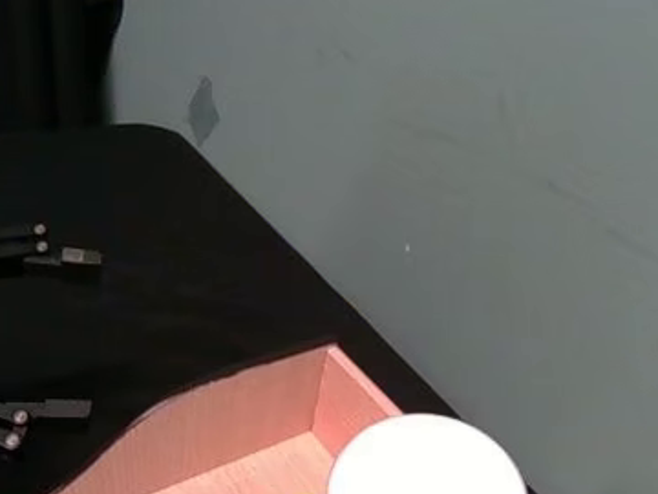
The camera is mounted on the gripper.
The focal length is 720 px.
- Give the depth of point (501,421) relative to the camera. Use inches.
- 19.1 in or so.
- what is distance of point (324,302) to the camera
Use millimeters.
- The camera is 602 mm from point (324,302).
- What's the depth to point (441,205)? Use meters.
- Approximately 0.502 m.
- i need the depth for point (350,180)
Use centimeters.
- The depth is 58.8 cm.
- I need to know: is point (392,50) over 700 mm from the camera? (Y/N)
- N.
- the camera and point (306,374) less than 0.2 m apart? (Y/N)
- N.
